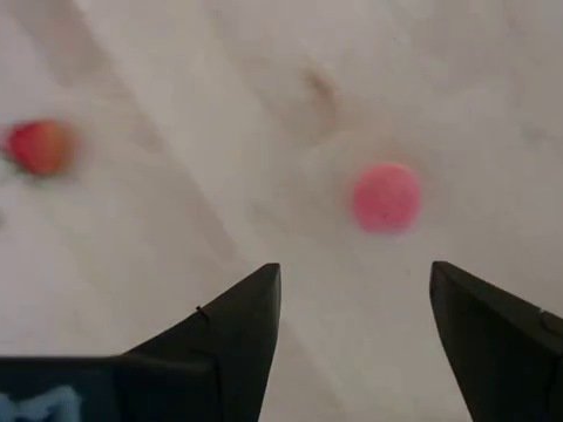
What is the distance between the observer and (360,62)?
0.162 metres

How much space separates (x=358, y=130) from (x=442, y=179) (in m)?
0.046

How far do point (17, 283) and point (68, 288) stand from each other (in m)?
0.026

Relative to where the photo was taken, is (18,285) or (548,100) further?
(18,285)

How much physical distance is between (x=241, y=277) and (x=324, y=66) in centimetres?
10.7

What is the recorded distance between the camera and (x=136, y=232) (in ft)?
0.628

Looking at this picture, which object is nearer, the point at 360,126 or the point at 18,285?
the point at 360,126

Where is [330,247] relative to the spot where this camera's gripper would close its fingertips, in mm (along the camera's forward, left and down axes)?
(76, -3, -1)

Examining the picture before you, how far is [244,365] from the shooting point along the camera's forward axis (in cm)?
7.2

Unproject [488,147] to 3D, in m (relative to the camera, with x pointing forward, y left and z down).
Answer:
(0.164, -0.094, -0.029)

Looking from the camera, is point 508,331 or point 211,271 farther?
point 211,271

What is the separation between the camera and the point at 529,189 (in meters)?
0.166

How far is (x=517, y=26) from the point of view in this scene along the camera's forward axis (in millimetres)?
151

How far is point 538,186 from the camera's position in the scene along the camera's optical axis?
0.542 ft

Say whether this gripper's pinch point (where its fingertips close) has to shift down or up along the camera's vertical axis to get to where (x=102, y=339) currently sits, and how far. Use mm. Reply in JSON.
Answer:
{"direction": "down", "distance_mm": 49}

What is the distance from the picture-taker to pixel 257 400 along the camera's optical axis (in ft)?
0.268

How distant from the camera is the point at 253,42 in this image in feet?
0.540

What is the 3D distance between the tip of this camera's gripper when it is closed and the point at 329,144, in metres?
0.081

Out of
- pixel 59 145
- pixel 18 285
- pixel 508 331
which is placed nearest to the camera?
pixel 508 331

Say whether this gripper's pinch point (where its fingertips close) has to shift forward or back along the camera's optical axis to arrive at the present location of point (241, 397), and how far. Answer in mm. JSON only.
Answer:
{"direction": "back", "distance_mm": 36}

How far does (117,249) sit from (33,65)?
89 millimetres

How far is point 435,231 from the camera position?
0.176 metres

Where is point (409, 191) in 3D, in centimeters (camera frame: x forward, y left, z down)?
(17.3, -6.0, -0.9)

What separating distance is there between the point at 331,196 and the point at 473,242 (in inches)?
2.85

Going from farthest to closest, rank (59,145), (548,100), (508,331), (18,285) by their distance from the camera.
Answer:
1. (18,285)
2. (59,145)
3. (548,100)
4. (508,331)

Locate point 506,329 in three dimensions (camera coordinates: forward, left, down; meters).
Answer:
(0.065, -0.041, 0.022)

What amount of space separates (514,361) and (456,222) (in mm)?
121
